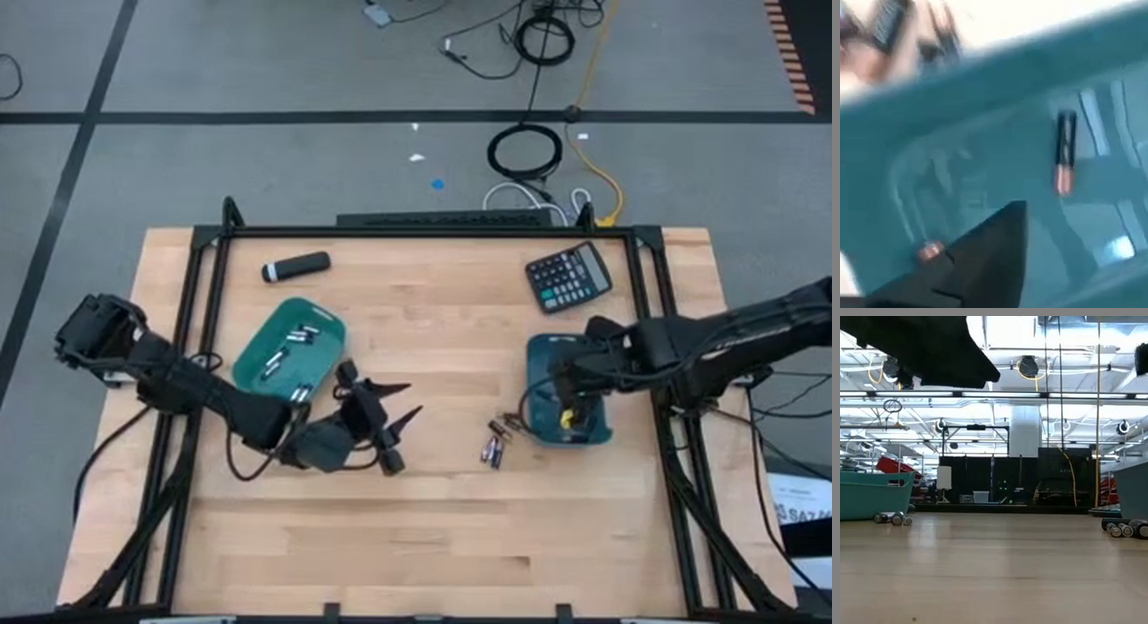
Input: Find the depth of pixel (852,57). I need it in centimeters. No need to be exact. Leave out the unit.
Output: 23
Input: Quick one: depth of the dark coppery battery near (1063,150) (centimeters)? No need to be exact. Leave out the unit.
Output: 21
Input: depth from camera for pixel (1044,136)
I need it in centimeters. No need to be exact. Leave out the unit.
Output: 22
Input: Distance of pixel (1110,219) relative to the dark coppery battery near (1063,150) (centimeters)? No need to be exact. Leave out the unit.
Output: 5
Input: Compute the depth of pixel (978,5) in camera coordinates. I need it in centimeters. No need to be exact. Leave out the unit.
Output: 22
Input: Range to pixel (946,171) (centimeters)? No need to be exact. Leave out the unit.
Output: 22
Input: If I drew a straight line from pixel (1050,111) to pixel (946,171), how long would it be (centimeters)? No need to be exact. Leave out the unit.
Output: 6
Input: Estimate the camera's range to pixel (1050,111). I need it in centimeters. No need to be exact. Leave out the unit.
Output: 22
